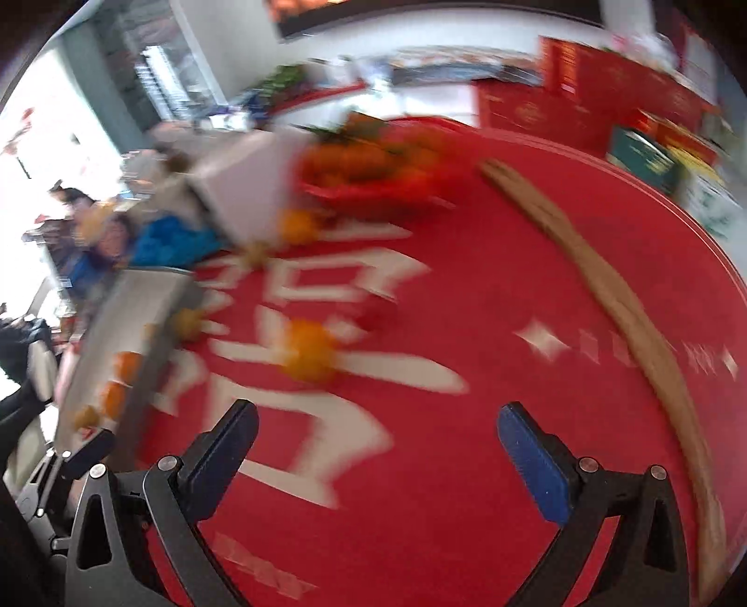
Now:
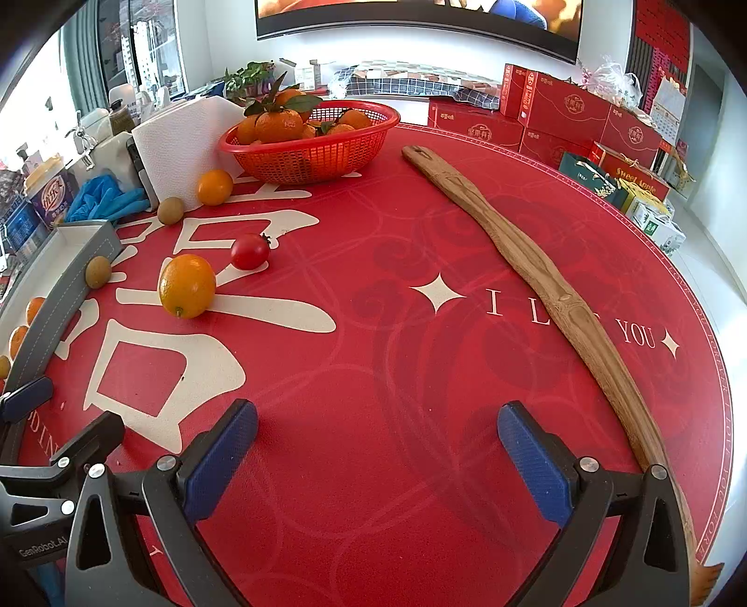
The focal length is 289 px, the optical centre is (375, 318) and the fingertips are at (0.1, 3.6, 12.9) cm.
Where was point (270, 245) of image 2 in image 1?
[377, 294]
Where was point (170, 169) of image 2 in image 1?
[245, 211]
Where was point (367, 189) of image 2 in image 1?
[455, 219]
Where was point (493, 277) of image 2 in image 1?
[582, 314]
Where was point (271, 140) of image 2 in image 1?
[354, 178]
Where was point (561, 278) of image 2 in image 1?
[638, 307]
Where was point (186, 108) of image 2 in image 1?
[247, 146]
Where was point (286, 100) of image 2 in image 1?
[352, 127]
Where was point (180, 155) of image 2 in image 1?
[254, 198]
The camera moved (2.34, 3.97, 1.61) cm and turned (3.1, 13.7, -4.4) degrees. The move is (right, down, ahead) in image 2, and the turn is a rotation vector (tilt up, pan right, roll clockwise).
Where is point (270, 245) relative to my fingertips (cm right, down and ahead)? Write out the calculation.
Same point in image 1: (377, 294)
Lens distortion: too large to triangulate
Depth: about 17.5 cm
Right of the camera: about -6.9 cm
Down from the camera: about -4.8 cm
From the fingertips = (right, down, depth) - fingertips = (-6.9, -4.8, 17.5) - (0.1, 3.6, 12.9) = (-7.0, -8.4, 4.6) cm
Between the fingers? no
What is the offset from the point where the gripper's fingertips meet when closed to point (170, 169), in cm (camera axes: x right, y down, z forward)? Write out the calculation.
Same point in image 1: (245, 211)
Lens distortion: too large to triangulate
Depth: about 17.6 cm
Right of the camera: about -17.7 cm
Down from the camera: about -12.8 cm
From the fingertips = (right, down, depth) - fingertips = (-17.7, -12.8, 17.6) - (0.1, 3.6, 12.9) = (-17.8, -16.4, 4.7) cm
Between the fingers? no
